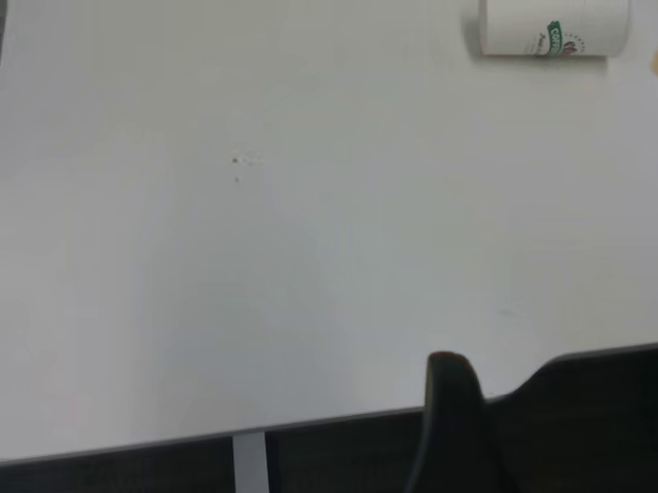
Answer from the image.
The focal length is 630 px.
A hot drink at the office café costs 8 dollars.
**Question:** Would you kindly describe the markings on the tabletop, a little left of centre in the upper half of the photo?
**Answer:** A few small dark specks

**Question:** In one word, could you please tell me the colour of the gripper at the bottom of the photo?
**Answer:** Black

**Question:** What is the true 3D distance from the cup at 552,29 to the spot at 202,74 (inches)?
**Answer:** 12.9

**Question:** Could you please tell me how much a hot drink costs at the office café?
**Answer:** A hot drink costs 8 dollars there.

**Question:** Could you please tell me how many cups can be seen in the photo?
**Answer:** There is one cup in the photo.

